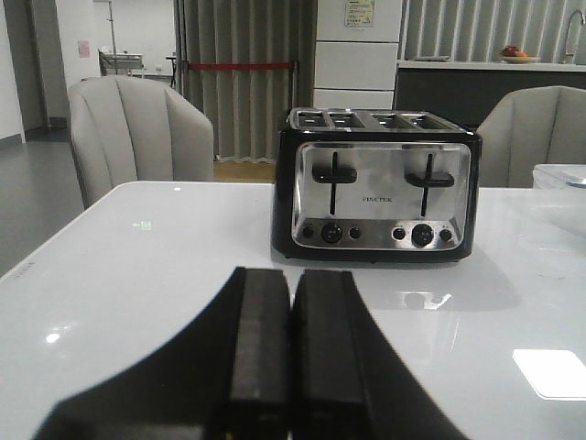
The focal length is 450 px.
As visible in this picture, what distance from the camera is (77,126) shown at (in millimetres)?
1336

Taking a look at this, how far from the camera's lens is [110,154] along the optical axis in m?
1.46

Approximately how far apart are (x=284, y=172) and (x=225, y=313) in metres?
0.46

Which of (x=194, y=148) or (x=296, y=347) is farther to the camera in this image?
(x=194, y=148)

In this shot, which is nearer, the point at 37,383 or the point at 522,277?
the point at 37,383

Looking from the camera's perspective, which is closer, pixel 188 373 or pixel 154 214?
pixel 188 373

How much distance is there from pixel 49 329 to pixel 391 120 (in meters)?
0.50

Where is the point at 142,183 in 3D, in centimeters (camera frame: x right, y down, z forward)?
(-30.4, -3.2, 90.5)

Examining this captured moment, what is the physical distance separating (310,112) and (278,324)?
24.47 inches

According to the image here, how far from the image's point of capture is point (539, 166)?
2.616 ft

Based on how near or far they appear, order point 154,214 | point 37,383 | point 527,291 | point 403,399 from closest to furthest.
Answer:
point 403,399
point 37,383
point 527,291
point 154,214

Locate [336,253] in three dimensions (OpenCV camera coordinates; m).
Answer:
(0.054, 0.068, 0.570)

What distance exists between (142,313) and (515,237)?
1.771 feet

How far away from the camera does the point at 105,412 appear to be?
6.0 centimetres

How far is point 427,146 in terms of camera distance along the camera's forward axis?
53.3 centimetres

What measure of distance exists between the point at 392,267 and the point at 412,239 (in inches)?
1.85

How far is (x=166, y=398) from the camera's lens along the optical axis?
6.5 centimetres

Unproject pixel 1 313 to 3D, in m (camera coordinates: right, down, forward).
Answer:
(-0.299, 0.117, 0.463)

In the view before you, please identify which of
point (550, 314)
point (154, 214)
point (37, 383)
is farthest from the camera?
point (154, 214)

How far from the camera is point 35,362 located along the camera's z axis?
0.40 metres

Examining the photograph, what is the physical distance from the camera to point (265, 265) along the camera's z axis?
1.897ft

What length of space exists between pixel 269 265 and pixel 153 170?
1134 mm

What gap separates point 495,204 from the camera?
824mm
